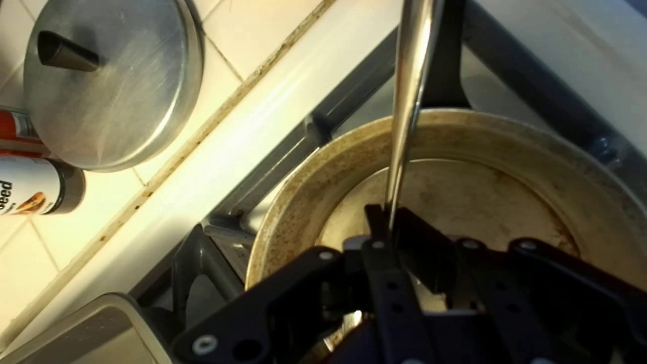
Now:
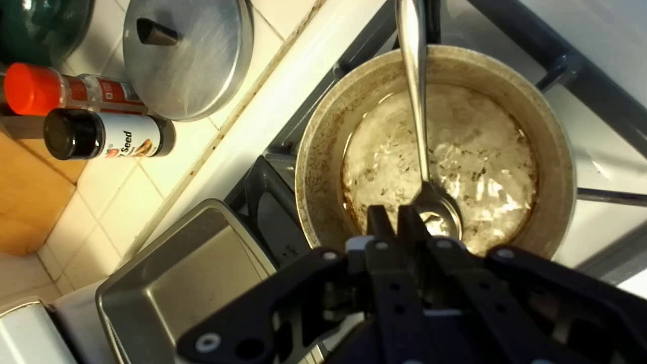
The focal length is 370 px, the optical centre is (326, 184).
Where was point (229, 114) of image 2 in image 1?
[162, 166]
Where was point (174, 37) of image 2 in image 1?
[93, 61]
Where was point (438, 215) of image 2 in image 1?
hidden
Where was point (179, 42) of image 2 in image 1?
[100, 69]
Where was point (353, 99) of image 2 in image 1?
[339, 170]
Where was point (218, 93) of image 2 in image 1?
[147, 138]
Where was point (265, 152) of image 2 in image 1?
[204, 222]
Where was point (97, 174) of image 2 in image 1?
out of view
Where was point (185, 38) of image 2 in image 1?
[109, 64]
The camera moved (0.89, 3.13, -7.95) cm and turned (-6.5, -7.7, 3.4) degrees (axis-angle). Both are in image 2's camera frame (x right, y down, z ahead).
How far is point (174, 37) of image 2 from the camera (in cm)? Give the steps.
Same point in image 1: (93, 61)
Lens distortion: small
Without the rotation = (93, 61) rotated by (6.5, 7.7, -3.4) degrees = (142, 36)
Parallax in x = 142 - 174 = -32 px
Pixels from centre = 142 - 326 = -184 px
Depth = (focal length × move right - pixels from centre × move ahead) / parallax = (370 × 0.89 - (-184) × (-7.95)) / (-32) = (329.3 - 1462.8) / (-32) = -1133.5 / (-32) = 35.4 cm
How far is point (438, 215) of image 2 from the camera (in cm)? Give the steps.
Same point in image 1: hidden, so can't triangulate
Estimated depth ≈ 25.6 cm
